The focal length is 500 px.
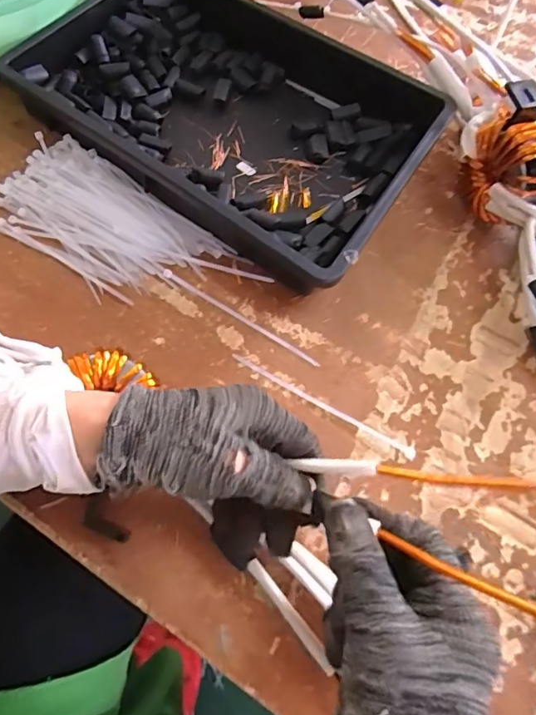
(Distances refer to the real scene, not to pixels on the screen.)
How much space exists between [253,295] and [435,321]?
0.154 m

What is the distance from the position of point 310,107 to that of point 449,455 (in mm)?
352

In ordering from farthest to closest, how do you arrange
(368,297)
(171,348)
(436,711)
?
(368,297) → (171,348) → (436,711)

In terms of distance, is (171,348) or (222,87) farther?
(222,87)

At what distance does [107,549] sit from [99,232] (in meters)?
0.240

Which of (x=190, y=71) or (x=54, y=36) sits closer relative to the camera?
(x=54, y=36)

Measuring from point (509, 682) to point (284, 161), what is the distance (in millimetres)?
409

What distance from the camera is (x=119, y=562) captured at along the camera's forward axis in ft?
1.154

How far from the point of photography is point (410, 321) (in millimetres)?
446

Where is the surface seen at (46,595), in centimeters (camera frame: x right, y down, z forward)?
(-20.6, 20.2, 48.9)

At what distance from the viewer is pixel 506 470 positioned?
419 millimetres

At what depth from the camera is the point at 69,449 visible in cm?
27.2

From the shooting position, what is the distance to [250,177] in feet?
1.513

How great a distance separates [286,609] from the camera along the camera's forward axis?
32.2cm

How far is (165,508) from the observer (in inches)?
14.63

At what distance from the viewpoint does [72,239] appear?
15.96 inches

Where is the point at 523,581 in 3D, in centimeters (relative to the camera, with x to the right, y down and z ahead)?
(16.0, 13.3, 39.7)

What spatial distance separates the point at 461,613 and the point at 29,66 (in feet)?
1.673

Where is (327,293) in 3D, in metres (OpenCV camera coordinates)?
(0.047, -0.063, 0.438)

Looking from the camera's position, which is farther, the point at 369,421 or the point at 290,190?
the point at 290,190

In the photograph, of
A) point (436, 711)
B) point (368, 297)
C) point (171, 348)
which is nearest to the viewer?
point (436, 711)

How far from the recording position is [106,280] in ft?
1.324
